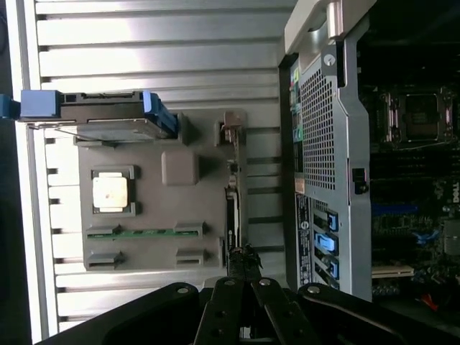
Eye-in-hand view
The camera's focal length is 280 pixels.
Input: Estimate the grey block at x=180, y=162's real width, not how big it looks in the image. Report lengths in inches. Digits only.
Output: 1.2
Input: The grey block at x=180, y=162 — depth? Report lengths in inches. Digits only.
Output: 9.1
